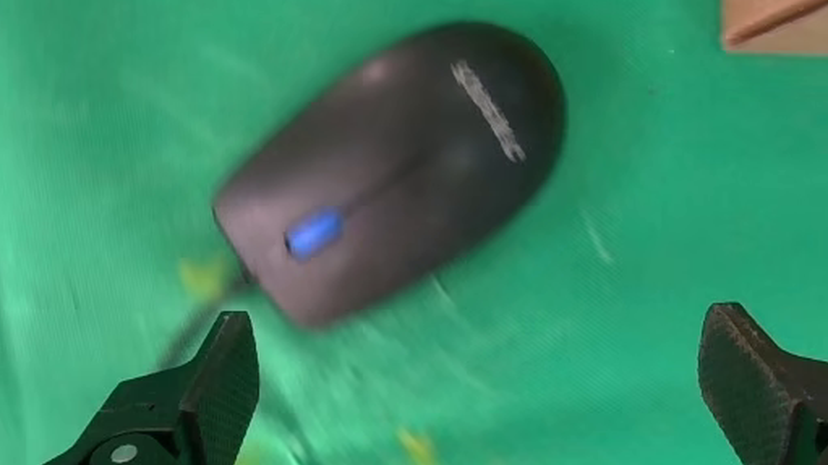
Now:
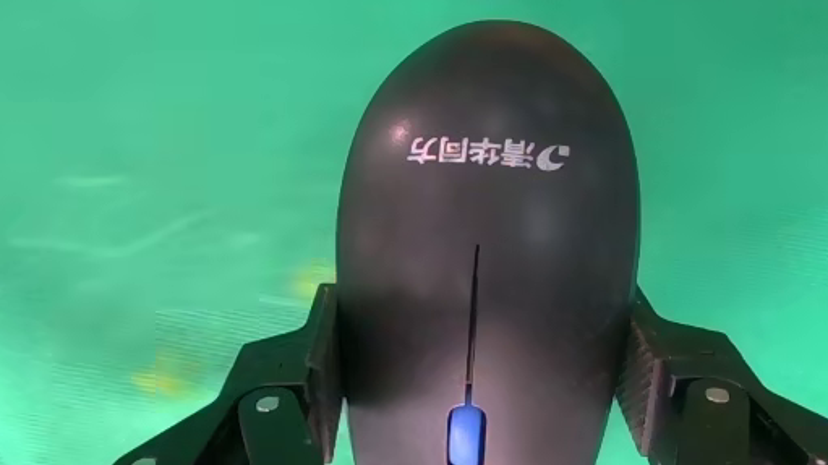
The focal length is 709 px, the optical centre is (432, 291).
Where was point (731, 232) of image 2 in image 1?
hidden
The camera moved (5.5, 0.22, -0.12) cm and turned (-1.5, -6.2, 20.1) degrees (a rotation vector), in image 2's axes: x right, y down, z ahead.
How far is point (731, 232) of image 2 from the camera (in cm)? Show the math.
In image 1: hidden, so can't triangulate
Depth by eye: about 22.9 cm
